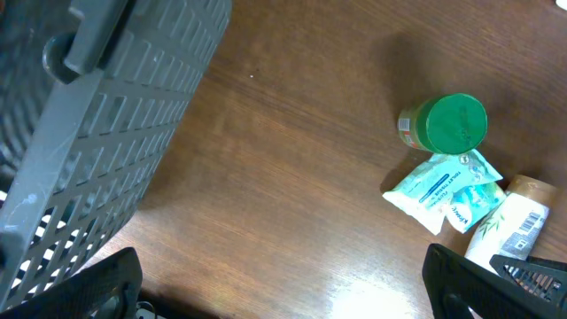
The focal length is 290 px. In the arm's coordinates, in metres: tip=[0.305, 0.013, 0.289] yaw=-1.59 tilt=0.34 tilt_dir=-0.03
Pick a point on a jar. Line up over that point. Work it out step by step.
Jar: pixel (441, 125)
Where the gripper would land: (283, 160)
Error right in the picture ≈ 0.168 m
Error up in the picture ≈ 0.048 m
Picture right, in the arm's axes = (cos(yaw), sin(yaw)) = (cos(-1.59), sin(-1.59)) = (-0.019, -1.000)
Picture up, in the arm's axes = (-sin(yaw), cos(yaw)) = (1.000, -0.019)
Move = error right × picture right + error up × picture up = 0.168 × (-0.019, -1.000) + 0.048 × (1.000, -0.019) = (0.045, -0.169) m
Goal = tip + move = (0.305, 0.013) + (0.045, -0.169) = (0.350, -0.156) m
Length of the move = √(0.045² + (-0.169)²) = 0.175 m
Lined up before the move (within 0.02 m)? 0.175 ≥ 0.02, so no
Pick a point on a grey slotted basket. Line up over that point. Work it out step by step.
Grey slotted basket: pixel (112, 113)
Where the gripper would land: (283, 160)
Error right in the picture ≈ -0.108 m
Error up in the picture ≈ 0.053 m
Picture right, in the arm's axes = (cos(yaw), sin(yaw)) = (cos(-1.59), sin(-1.59)) = (-0.019, -1.000)
Picture up, in the arm's axes = (-sin(yaw), cos(yaw)) = (1.000, -0.019)
Move = error right × picture right + error up × picture up = -0.108 × (-0.019, -1.000) + 0.053 × (1.000, -0.019) = (0.055, 0.107) m
Goal = tip + move = (0.305, 0.013) + (0.055, 0.107) = (0.360, 0.120) m
Length of the move = √(0.055² + 0.107²) = 0.120 m
Lined up before the move (within 0.02 m)? 0.120 ≥ 0.02, so no
